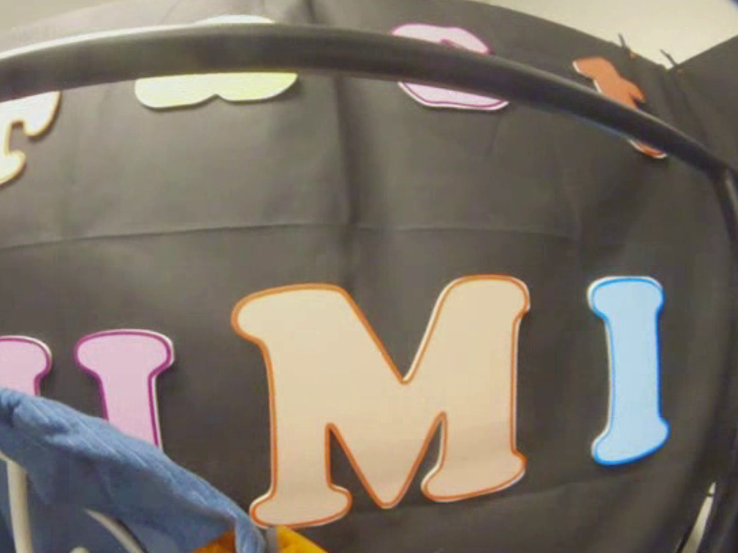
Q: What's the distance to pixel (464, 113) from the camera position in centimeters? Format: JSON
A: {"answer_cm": 60.7}
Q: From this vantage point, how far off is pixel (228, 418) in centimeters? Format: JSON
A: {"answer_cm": 42.2}
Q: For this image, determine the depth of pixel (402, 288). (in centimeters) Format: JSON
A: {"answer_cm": 49.4}
